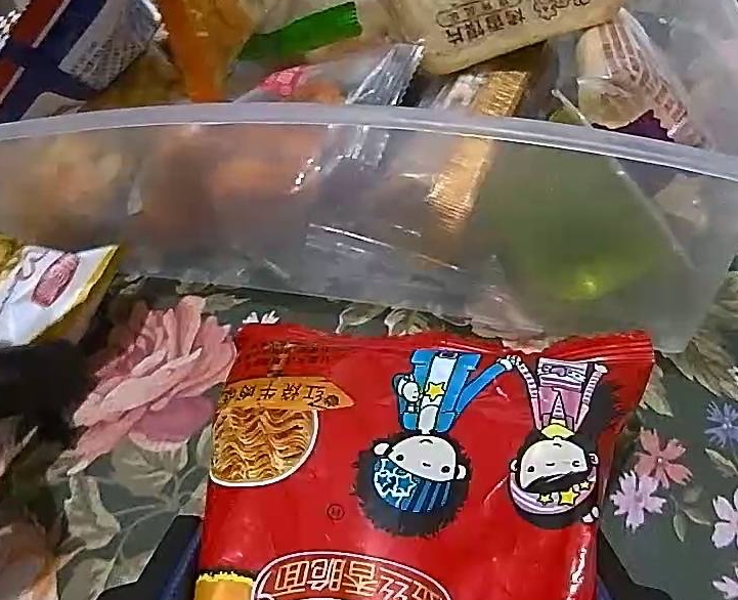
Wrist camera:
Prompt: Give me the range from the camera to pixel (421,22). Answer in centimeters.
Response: approx. 17.8 centimeters

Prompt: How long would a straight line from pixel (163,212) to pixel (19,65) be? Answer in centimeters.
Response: approx. 7.4 centimeters

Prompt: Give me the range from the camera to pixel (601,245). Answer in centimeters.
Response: approx. 13.2 centimeters

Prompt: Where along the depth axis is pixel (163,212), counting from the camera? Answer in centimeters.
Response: approx. 16.6 centimeters

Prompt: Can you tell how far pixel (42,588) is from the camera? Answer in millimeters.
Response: approx. 129 millimeters

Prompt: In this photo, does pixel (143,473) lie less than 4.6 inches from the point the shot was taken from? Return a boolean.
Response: false

